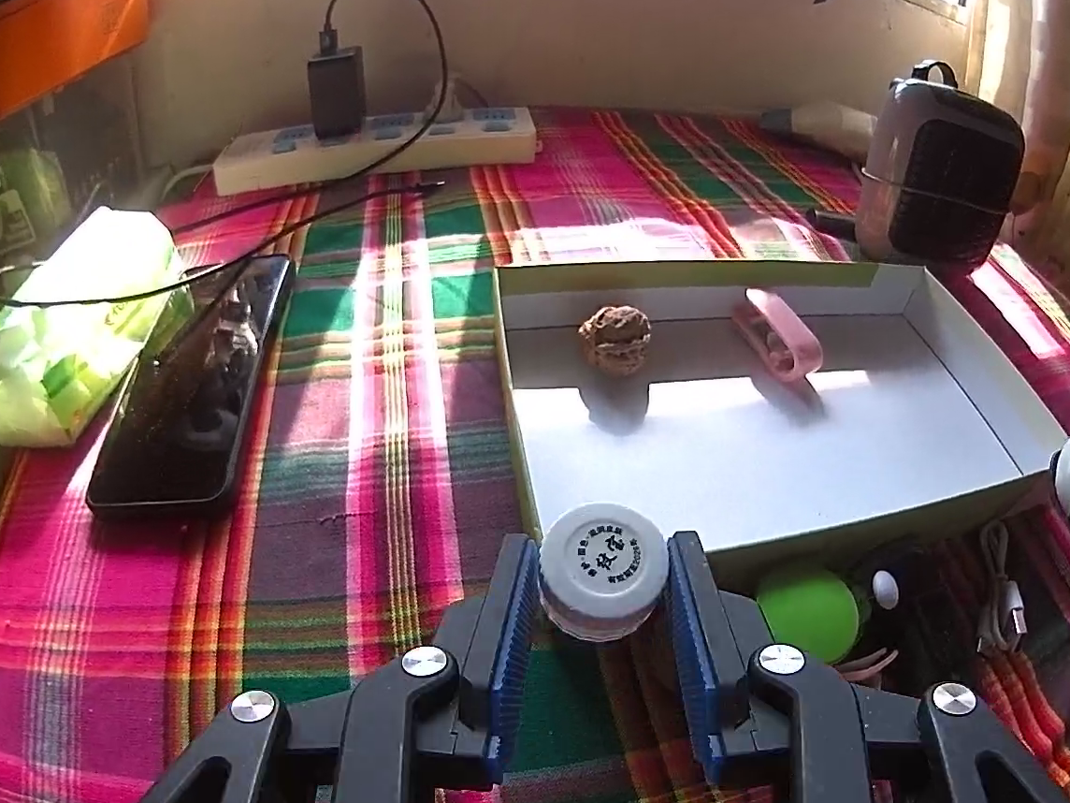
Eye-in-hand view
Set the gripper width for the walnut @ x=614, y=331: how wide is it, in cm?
roughly 2.8 cm
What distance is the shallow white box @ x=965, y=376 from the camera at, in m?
roughly 0.266 m
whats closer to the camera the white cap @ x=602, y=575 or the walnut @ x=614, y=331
the white cap
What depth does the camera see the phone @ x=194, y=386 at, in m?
roughly 0.212 m
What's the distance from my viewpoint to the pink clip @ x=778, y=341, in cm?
roughly 26.0 cm
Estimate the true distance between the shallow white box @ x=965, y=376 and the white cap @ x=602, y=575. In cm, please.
roughly 25.6 cm
